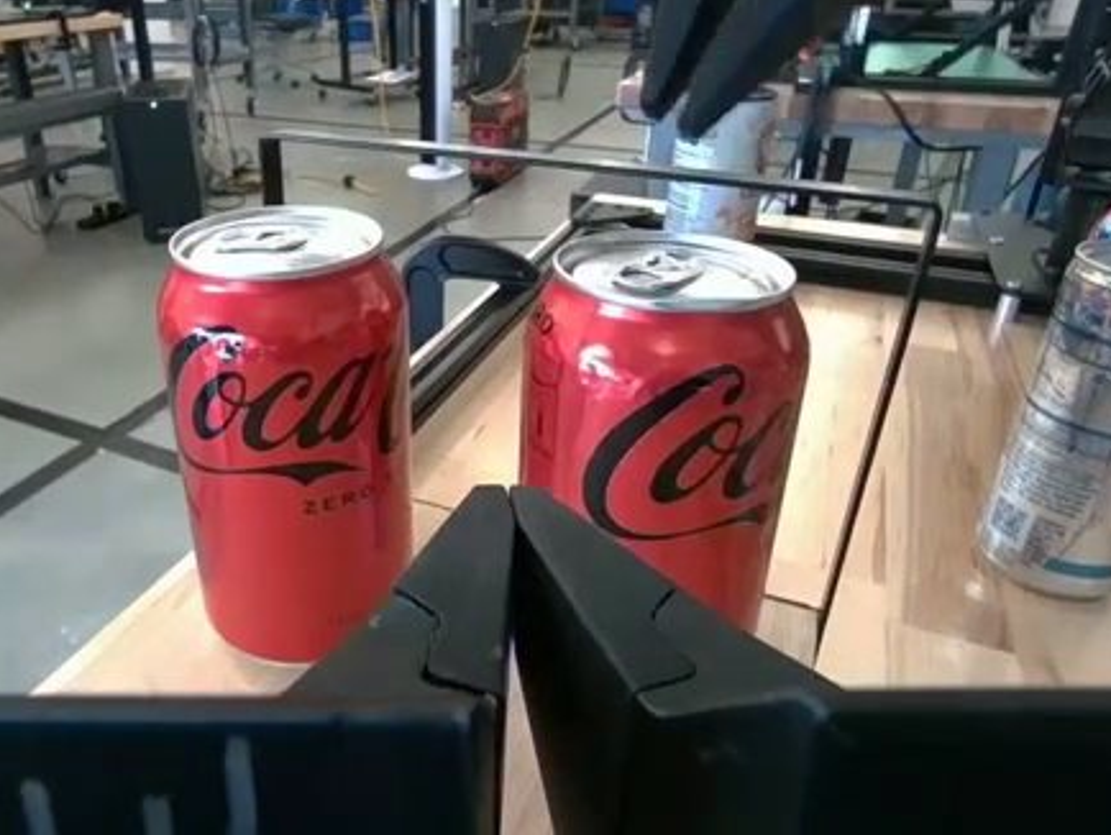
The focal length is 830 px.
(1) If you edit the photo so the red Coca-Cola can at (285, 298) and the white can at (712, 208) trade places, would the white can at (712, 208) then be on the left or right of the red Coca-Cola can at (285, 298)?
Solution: left
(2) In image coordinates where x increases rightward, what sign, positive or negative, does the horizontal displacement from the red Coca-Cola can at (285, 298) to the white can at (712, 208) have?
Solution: positive
